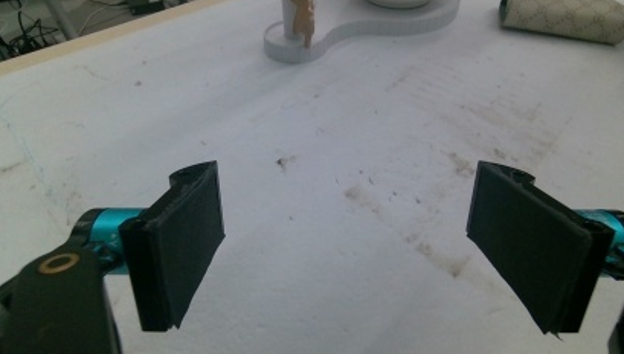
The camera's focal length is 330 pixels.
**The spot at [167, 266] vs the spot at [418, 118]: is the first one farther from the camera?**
No

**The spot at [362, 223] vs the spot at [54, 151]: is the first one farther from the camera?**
No

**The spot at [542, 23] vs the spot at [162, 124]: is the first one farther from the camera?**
Yes

